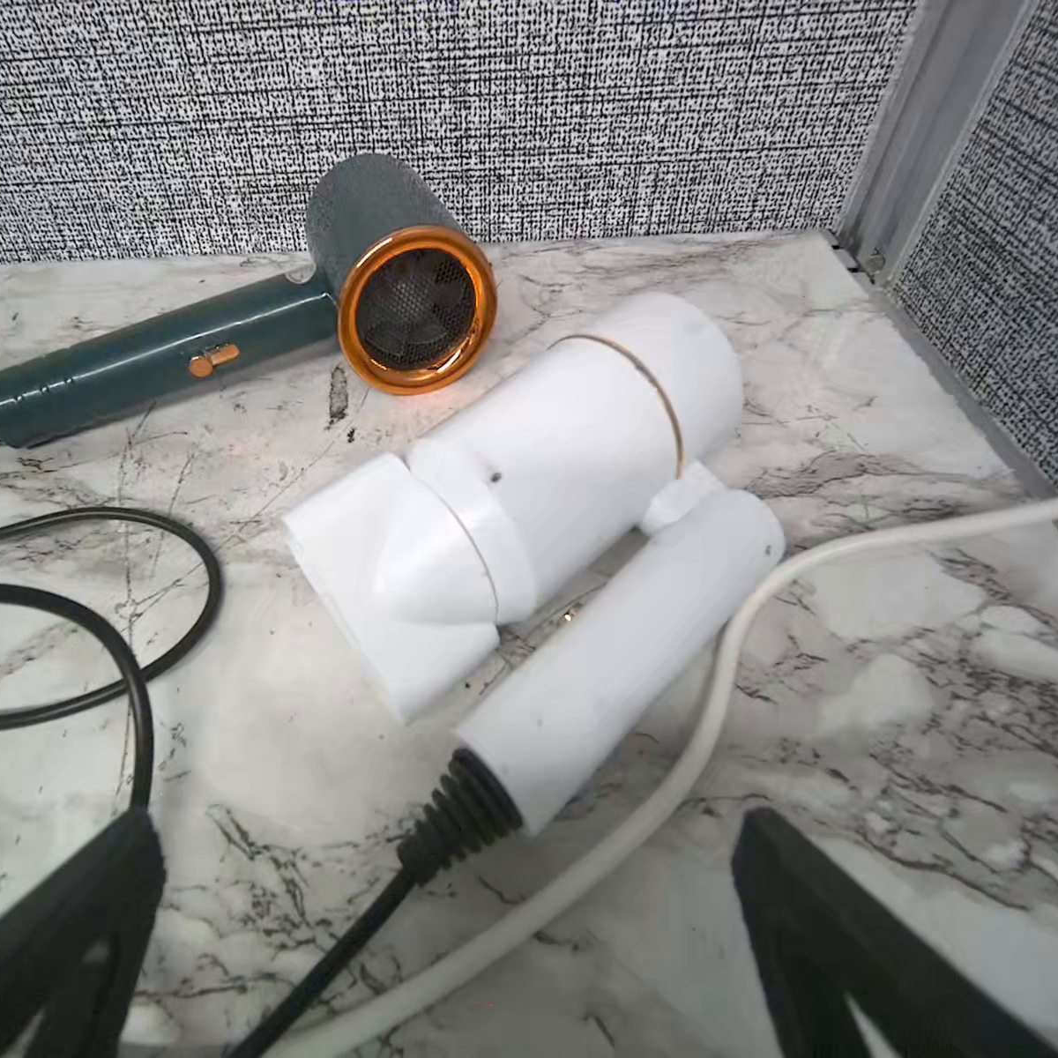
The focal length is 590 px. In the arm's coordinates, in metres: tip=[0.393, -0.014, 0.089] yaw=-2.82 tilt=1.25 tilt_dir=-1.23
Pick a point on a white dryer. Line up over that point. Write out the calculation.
White dryer: pixel (541, 522)
Where the gripper would land: (469, 953)
Error right in the image ≈ 0.023 m
Error up in the image ≈ 0.085 m
Image right, in the arm's axes = (cos(yaw), sin(yaw)) = (cos(-2.82), sin(-2.82)) = (-0.949, -0.316)
Image up, in the arm's axes = (-sin(yaw), cos(yaw)) = (0.316, -0.949)
Move = error right × image right + error up × image up = 0.023 × (-0.949, -0.316) + 0.085 × (0.316, -0.949) = (0.005, -0.088) m
Goal = tip + move = (0.393, -0.014) + (0.005, -0.088) = (0.398, -0.102) m
Length of the move = √(0.005² + (-0.088)²) = 0.088 m
Already lined up (within 0.02 m)? 0.088 ≥ 0.02, so no
